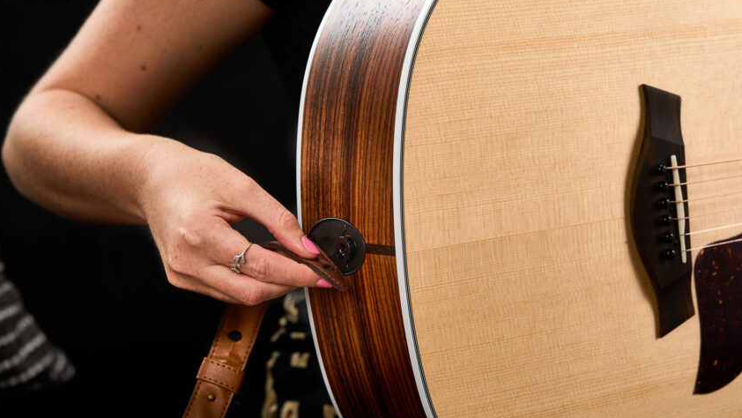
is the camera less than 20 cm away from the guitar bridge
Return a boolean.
false

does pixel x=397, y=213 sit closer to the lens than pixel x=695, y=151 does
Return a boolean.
true

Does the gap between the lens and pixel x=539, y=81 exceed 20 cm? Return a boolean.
true

